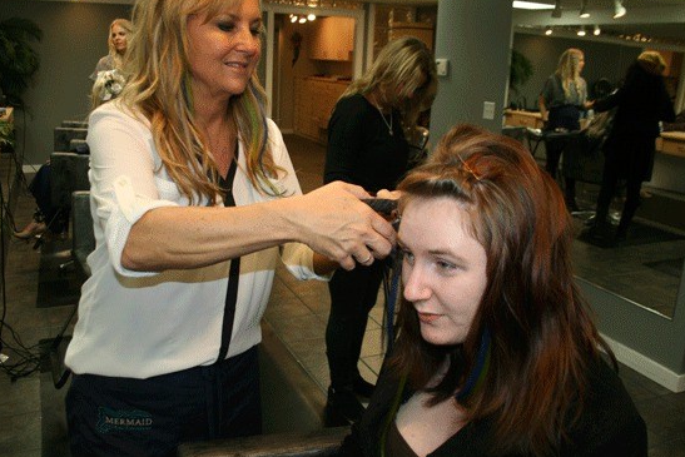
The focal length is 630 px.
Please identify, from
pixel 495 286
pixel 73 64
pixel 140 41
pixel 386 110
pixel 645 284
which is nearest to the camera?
pixel 495 286

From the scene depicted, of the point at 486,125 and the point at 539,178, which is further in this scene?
the point at 486,125

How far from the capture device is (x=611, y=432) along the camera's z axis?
35.8 inches

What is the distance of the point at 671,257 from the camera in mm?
3012

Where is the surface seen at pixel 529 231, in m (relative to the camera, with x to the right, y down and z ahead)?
(0.28, 0.00, 0.95)

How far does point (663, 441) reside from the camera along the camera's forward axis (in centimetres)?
267

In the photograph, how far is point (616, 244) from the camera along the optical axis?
3.41 meters

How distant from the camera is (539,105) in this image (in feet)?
12.4

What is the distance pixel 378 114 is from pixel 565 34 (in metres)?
1.85

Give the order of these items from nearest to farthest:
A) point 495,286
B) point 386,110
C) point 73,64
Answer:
point 495,286 → point 386,110 → point 73,64

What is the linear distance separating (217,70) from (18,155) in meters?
8.05

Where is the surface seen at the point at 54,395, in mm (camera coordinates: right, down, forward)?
(-1117, 646, 2465)

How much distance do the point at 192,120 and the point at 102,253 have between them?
0.28 m

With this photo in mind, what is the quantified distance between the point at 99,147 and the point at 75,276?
3770mm

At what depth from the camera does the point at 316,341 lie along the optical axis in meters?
3.51

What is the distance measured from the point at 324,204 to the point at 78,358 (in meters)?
0.59

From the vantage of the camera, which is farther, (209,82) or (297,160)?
(297,160)

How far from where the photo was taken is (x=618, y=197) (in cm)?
334

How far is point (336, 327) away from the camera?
2.49 meters

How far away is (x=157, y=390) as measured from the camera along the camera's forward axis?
119 cm

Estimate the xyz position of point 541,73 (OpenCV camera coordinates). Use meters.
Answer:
(1.18, -0.92, 3.73)

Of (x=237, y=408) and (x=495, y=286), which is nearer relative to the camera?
(x=495, y=286)

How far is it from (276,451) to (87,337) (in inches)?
17.0
